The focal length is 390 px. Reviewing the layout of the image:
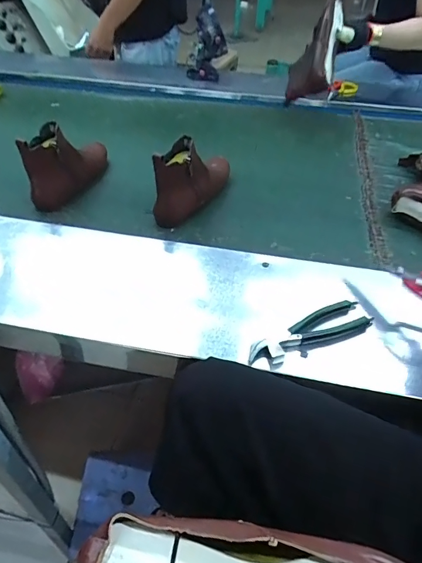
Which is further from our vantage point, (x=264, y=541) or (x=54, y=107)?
(x=54, y=107)

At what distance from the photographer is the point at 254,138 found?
1.070 metres

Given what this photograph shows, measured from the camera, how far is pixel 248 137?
107.9 cm

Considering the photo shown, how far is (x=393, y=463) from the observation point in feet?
1.432

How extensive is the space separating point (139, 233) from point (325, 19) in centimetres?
73.6

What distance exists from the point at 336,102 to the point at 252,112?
309mm

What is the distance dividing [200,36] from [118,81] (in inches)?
11.98

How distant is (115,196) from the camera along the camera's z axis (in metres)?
0.869

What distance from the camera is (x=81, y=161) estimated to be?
0.831 m

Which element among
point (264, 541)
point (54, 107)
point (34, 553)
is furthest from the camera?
point (54, 107)

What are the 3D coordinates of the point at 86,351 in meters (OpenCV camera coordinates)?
(-0.174, 0.098, 0.549)

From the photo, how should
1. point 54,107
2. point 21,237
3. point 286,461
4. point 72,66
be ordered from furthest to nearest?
point 72,66, point 54,107, point 21,237, point 286,461

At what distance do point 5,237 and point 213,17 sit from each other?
965mm

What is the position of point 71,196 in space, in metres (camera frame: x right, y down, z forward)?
(-0.291, -0.178, 0.820)

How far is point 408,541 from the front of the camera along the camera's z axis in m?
0.385

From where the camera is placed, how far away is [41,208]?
0.788 metres

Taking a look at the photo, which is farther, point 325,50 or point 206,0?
point 206,0

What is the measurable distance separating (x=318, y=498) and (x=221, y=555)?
0.646 ft

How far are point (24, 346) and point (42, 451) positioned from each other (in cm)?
70.5

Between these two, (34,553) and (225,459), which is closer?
(225,459)

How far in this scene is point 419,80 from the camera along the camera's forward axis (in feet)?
4.342

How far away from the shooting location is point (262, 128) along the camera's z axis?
1.059 m

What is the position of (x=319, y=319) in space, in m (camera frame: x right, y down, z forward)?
(0.154, 0.055, 0.560)
